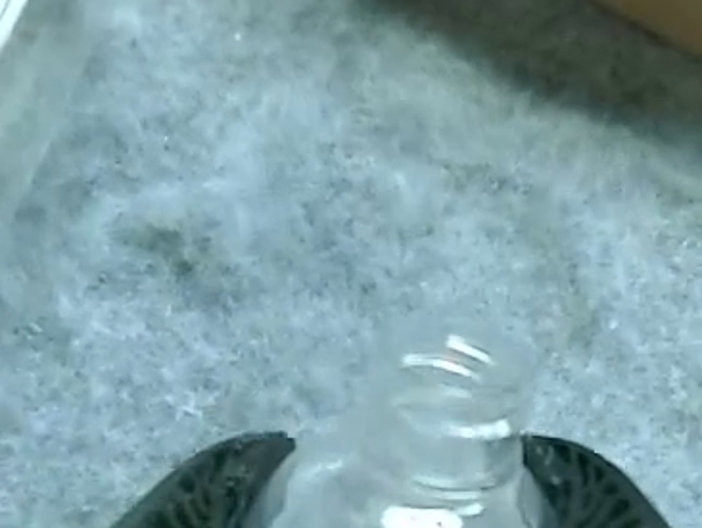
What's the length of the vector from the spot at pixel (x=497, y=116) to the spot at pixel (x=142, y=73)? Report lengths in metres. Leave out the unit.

0.073

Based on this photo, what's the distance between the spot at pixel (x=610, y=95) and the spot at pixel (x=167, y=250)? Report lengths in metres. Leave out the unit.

0.098

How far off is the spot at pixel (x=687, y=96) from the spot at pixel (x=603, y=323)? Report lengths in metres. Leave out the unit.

0.054

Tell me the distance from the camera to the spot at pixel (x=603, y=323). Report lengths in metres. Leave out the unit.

0.171

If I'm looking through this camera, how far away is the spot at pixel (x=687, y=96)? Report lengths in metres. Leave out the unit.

0.182

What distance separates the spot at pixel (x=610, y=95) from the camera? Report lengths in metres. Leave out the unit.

0.182

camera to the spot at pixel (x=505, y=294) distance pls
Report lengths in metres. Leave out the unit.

0.173

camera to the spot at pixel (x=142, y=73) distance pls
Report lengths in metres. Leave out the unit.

0.181

